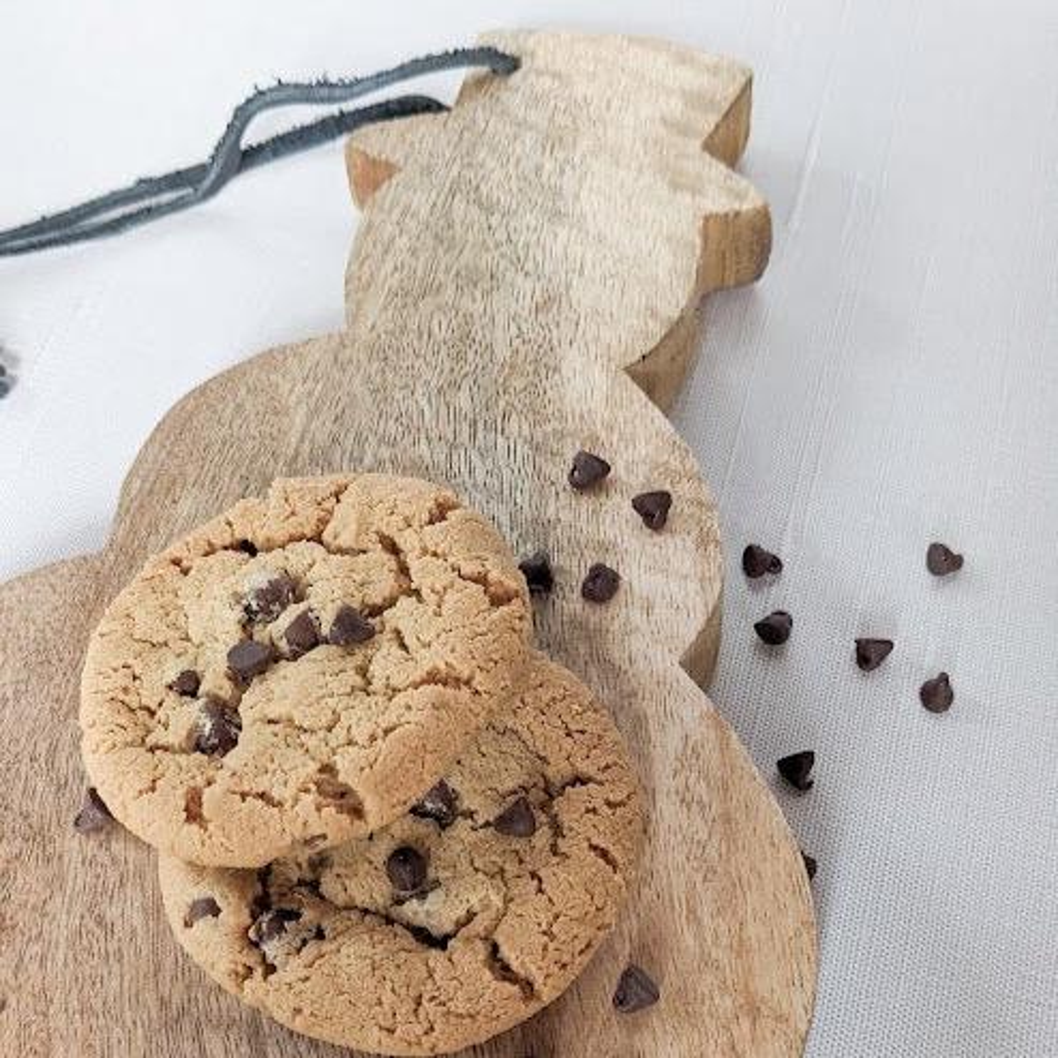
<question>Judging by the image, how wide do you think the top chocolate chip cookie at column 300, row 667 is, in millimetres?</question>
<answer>79</answer>
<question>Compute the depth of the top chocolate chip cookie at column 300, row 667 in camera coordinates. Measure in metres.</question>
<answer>0.384</answer>
